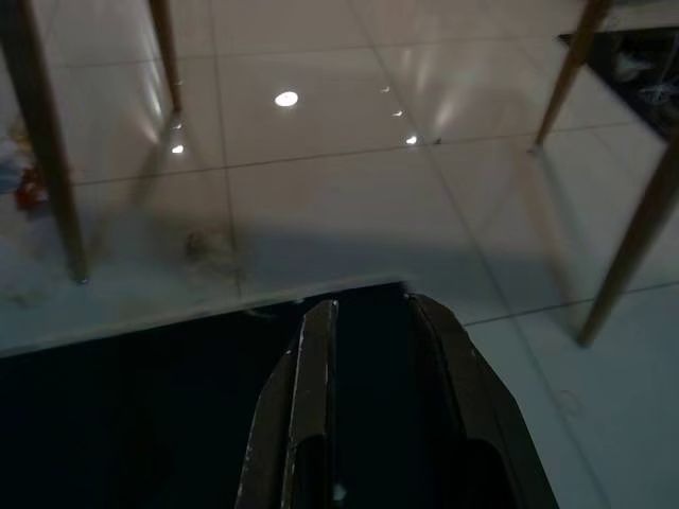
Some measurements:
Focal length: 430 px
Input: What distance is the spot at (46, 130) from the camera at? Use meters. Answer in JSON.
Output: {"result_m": 0.622}
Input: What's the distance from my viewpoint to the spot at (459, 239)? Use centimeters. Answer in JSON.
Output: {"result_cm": 99.8}
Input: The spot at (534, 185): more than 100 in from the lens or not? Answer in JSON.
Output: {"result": false}
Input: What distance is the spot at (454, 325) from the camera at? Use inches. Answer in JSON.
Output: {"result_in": 3.5}
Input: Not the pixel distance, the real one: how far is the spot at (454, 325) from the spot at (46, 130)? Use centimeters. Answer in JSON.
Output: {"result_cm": 72.3}
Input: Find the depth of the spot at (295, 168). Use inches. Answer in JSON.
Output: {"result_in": 43.5}
